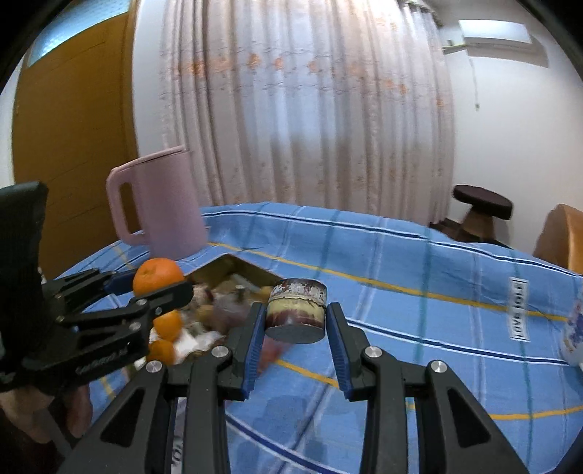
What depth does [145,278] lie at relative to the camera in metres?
0.142

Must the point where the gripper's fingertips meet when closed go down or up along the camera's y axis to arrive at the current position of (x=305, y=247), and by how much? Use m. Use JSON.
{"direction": "up", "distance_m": 0.043}

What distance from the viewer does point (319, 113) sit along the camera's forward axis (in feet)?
3.409

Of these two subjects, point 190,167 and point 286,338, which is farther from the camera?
point 190,167

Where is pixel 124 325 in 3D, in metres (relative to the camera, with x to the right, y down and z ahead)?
(-0.090, 0.040, 0.089)

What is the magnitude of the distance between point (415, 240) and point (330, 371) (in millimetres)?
211

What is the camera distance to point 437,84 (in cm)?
129.8

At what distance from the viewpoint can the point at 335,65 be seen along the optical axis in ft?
3.157

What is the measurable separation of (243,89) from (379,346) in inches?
44.80

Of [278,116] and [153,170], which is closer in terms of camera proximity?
[153,170]

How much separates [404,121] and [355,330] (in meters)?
1.792

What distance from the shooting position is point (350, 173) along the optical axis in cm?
127.2

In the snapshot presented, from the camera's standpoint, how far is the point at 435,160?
64.06 inches

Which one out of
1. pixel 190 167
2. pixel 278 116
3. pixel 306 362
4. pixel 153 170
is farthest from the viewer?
pixel 278 116

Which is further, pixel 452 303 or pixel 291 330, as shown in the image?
pixel 452 303

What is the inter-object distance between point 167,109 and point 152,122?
134 mm

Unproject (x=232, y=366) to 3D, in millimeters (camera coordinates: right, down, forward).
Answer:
(-23, 42, 72)

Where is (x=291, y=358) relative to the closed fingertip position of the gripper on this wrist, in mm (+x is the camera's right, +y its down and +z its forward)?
(-4, 71, 77)

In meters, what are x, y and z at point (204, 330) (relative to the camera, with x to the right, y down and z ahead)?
(-0.107, 0.094, 0.239)

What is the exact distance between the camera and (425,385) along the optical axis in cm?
6.1

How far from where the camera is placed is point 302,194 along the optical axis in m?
1.258

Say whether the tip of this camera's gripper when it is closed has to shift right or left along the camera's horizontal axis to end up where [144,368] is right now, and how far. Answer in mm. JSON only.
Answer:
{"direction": "left", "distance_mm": 57}

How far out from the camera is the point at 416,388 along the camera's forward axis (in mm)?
63

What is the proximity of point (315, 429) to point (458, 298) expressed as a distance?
23.8 cm

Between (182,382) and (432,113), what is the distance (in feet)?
7.274

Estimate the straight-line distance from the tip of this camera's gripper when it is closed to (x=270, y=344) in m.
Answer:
0.080

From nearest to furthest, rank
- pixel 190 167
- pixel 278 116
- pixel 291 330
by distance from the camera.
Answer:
pixel 291 330
pixel 190 167
pixel 278 116
